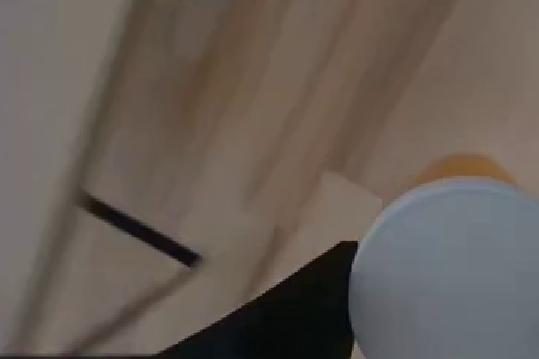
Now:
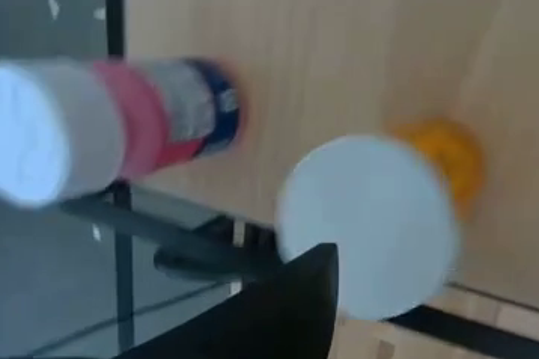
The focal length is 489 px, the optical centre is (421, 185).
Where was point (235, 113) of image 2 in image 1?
out of view
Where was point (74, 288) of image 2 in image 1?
out of view
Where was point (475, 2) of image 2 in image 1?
out of view
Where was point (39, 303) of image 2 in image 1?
out of view
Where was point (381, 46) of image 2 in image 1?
out of view
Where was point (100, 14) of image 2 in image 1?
out of view
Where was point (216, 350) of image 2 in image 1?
on the gripper
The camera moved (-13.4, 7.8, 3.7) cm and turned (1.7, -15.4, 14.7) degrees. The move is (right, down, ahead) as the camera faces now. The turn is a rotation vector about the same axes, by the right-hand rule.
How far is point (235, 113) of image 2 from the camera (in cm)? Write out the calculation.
In image 1: out of view, so can't triangulate
Estimated depth ≈ 18.6 cm
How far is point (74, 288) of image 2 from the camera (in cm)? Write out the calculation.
In image 1: out of view, so can't triangulate
Estimated depth ≈ 162.8 cm
